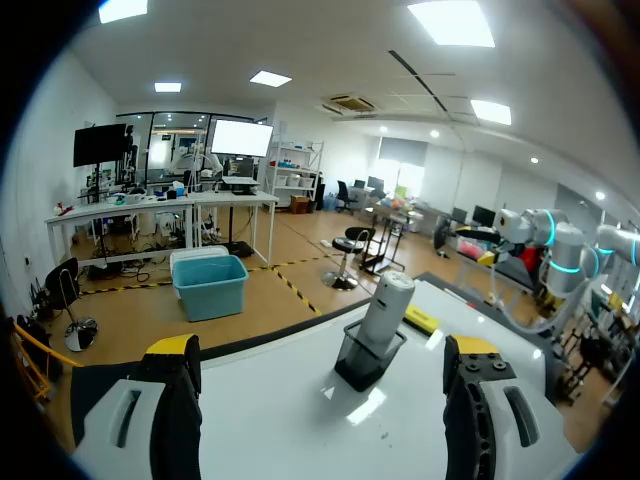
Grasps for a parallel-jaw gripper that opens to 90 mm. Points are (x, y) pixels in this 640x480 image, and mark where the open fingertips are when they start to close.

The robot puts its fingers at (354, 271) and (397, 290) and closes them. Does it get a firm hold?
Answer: No

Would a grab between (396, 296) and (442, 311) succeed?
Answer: No

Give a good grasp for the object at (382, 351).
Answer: [[368, 287], [416, 305]]

